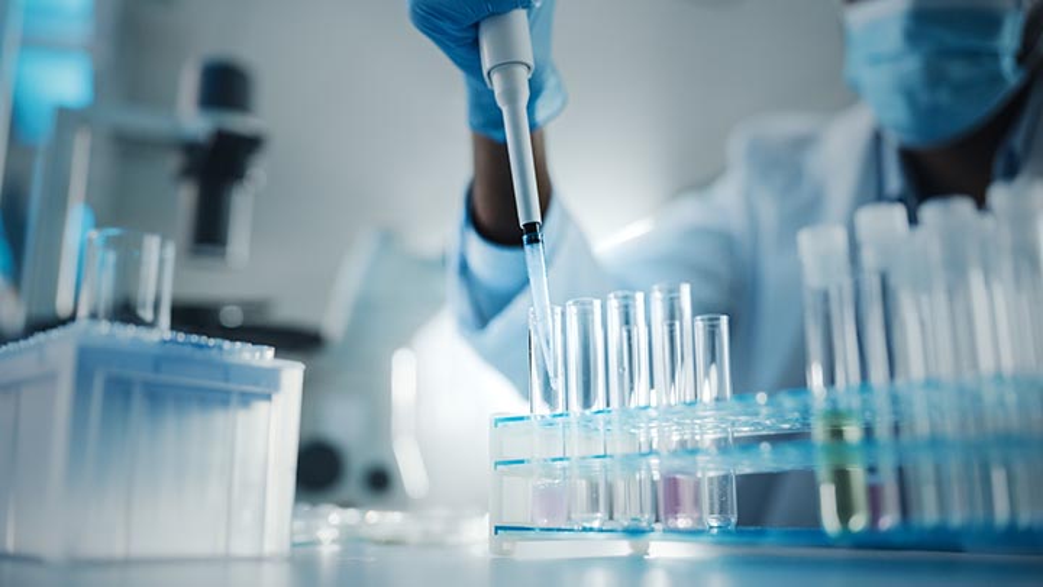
[request] Tell me which of the glass test tube located at [878, 342] and the lab coat sleeve located at [606, 270] sits nearer to the lens.
[reply] the glass test tube
[request] Find the distance between the lab coat sleeve located at [606, 270] and the pipette shaft located at [513, 106].
[reply] 318 mm
[request] Compute the norm of the vector from the glass test tube located at [878, 342] to the glassware located at [128, 279].
[reply] 345 mm
